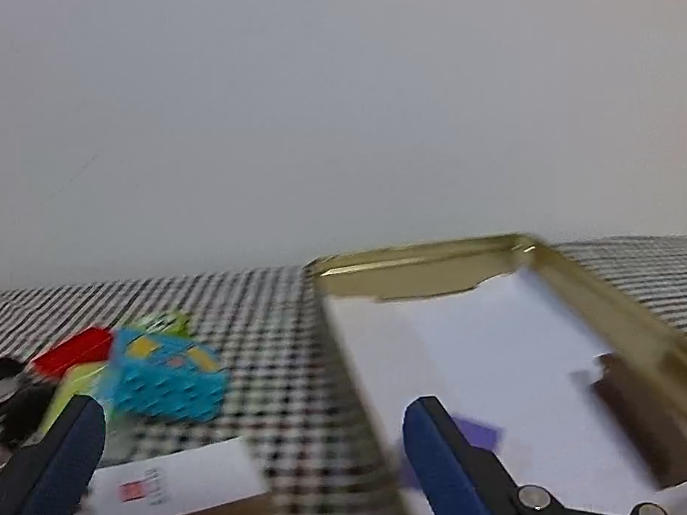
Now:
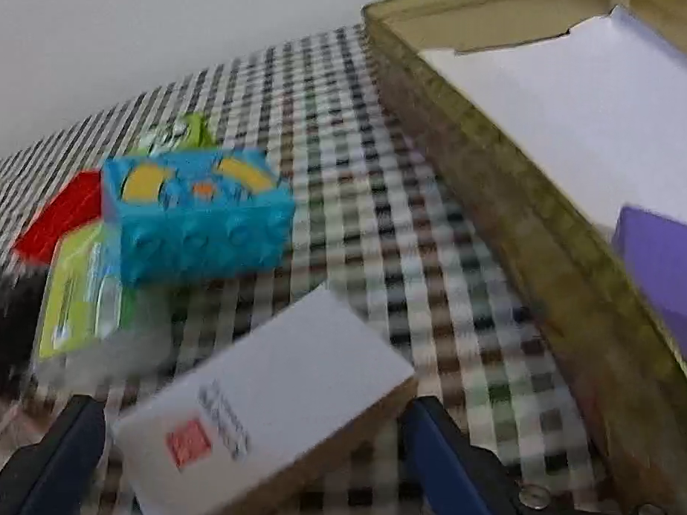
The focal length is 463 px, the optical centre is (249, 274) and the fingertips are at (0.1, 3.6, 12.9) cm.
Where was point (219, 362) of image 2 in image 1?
[161, 458]
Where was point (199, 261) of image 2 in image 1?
[162, 403]
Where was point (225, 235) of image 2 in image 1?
[182, 391]
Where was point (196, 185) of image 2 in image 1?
[171, 357]
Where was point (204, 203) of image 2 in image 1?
[174, 369]
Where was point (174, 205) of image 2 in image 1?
[155, 365]
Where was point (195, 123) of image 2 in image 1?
[181, 318]
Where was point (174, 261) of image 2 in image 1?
[147, 398]
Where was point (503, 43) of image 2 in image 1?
[417, 294]
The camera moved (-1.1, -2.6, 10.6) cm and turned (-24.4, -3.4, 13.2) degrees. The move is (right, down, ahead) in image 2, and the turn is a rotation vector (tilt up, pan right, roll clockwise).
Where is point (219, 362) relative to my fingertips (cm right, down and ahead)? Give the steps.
Same point in image 1: (161, 458)
Lens distortion: too large to triangulate
Estimated depth ≈ 12.7 cm
Right of the camera = (x - centre x) × depth / focal length = (219 - 249) × 12.7 / 463 = -0.8 cm
Down from the camera = (y - centre y) × depth / focal length = (362 - 274) × 12.7 / 463 = 2.4 cm
Offset = (right, down, depth) - fingertips = (-0.8, 2.4, 12.7) - (0.1, 3.6, 12.9) = (-0.9, -1.2, -0.2) cm
Between the fingers? maybe
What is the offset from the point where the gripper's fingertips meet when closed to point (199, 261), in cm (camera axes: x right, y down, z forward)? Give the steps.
Same point in image 1: (162, 403)
Lens distortion: too large to triangulate
Estimated depth ≈ 15.5 cm
Right of the camera = (x - centre x) × depth / focal length = (199 - 249) × 15.5 / 463 = -1.7 cm
Down from the camera = (y - centre y) × depth / focal length = (261 - 274) × 15.5 / 463 = -0.4 cm
Offset = (right, down, depth) - fingertips = (-1.7, -0.4, 15.5) - (0.1, 3.6, 12.9) = (-1.8, -4.0, 2.6) cm
Between the fingers? no
